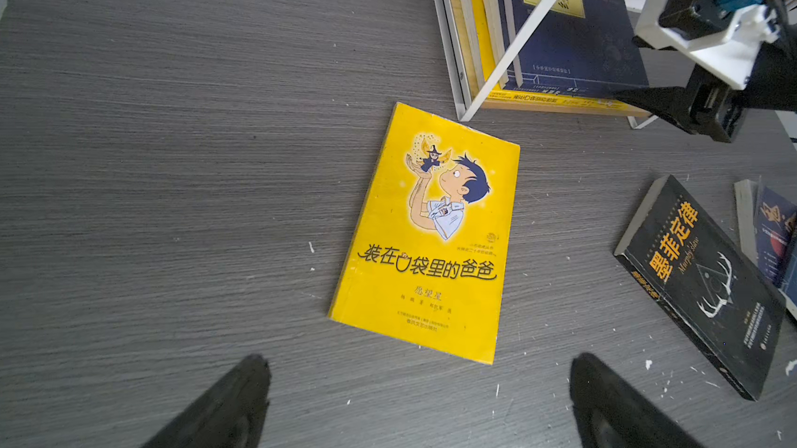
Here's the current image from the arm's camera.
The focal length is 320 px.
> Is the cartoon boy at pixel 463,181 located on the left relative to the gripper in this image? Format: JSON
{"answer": false}
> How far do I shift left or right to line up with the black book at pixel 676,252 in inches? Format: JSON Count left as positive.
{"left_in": -12.6}
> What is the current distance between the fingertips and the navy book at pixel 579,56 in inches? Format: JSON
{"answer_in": 15.0}
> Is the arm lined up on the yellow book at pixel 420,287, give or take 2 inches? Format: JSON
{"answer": false}
